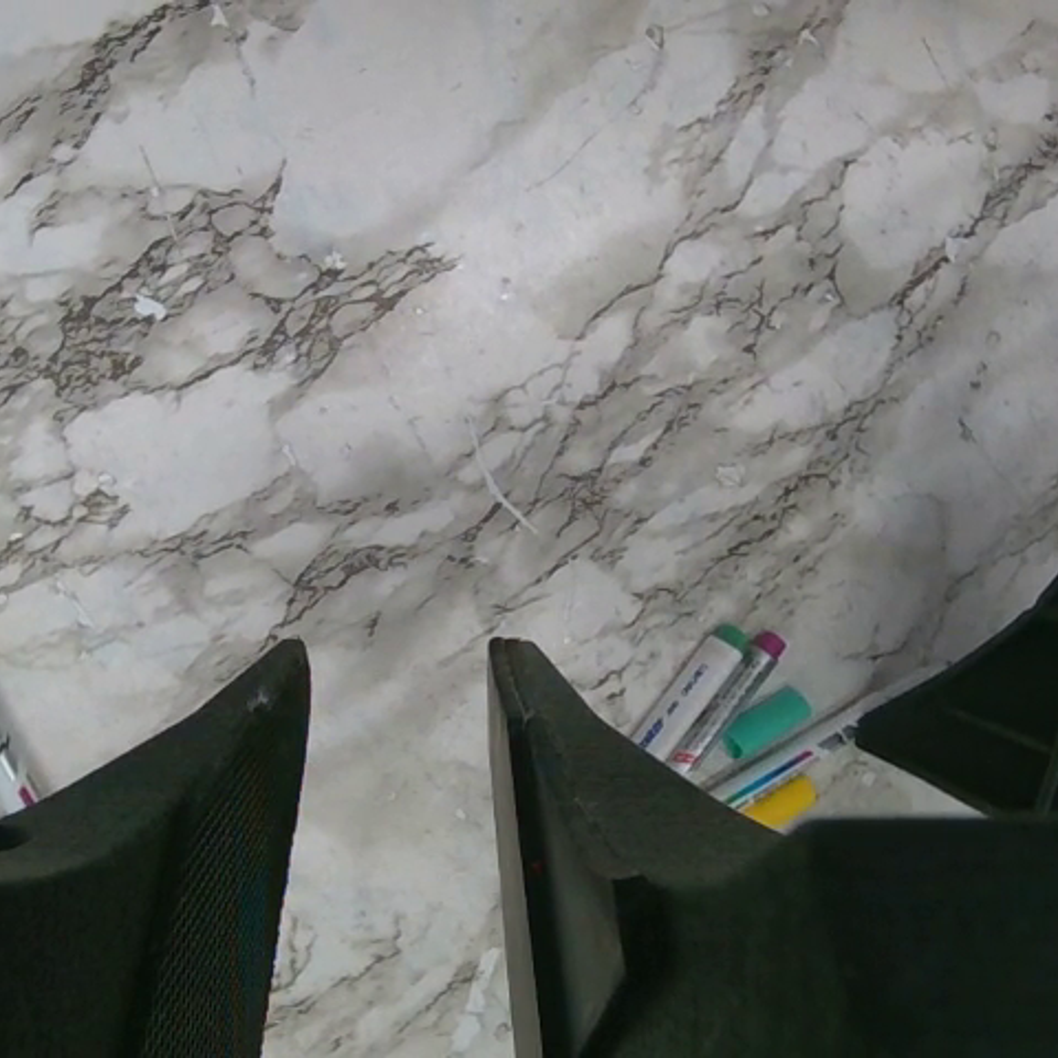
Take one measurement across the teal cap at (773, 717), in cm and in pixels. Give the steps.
Real size ≈ 3.3 cm
Edge pixels: (725, 750), (804, 697)
Size in the image = sqrt((804 - 725)^2 + (750 - 697)^2) = 95 px
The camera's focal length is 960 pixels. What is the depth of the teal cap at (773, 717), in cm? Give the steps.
Distance from the camera = focal length * real size / size in the image = 960 * 3.3 / 95 = 33.3 cm
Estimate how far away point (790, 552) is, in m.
0.330
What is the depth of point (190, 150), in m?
0.271
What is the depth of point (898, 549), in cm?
34.2
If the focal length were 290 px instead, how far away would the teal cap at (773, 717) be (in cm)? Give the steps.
Distance from the camera = focal length * real size / size in the image = 290 * 3.3 / 95 = 10.1 cm
